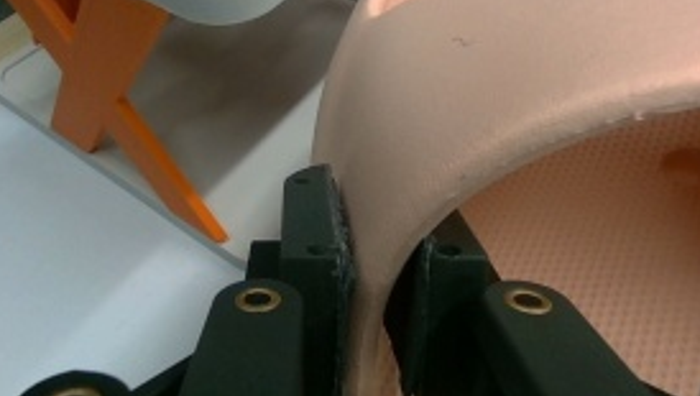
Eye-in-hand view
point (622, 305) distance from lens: 7.2 in
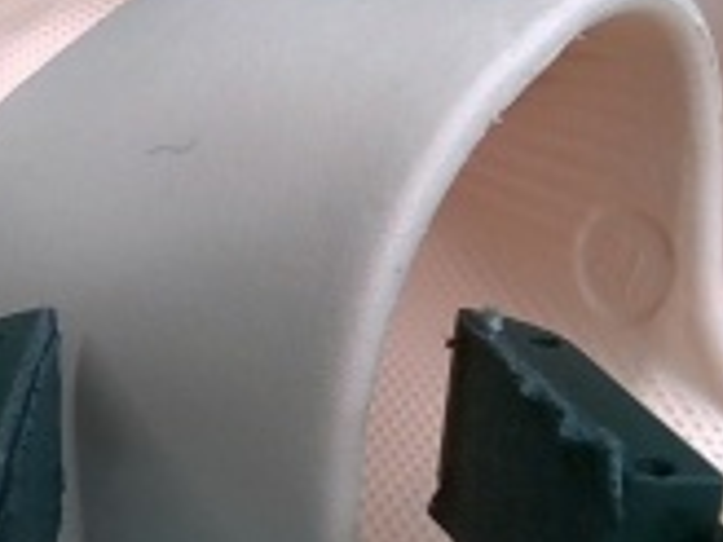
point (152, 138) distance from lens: 4.3 in
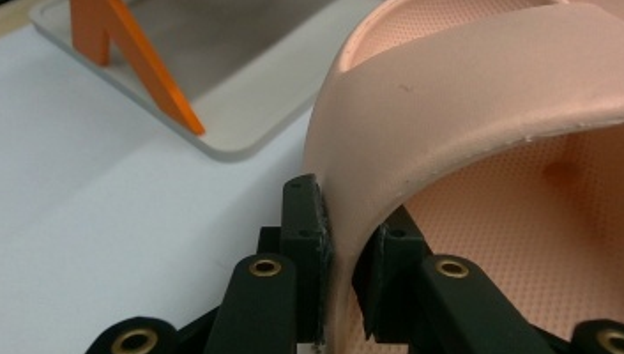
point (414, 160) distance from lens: 3.0 in
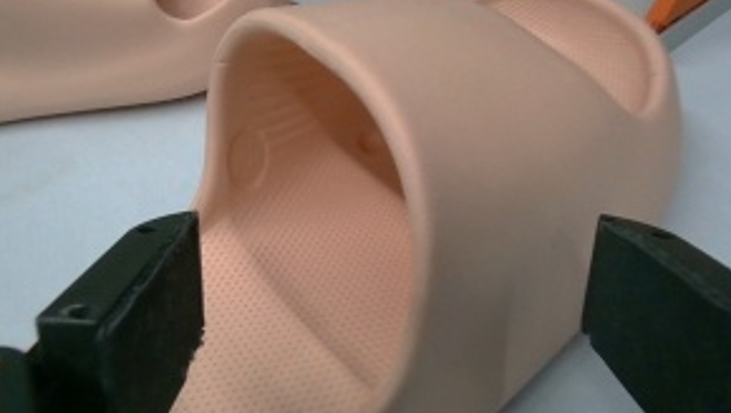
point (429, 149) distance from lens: 4.0 in
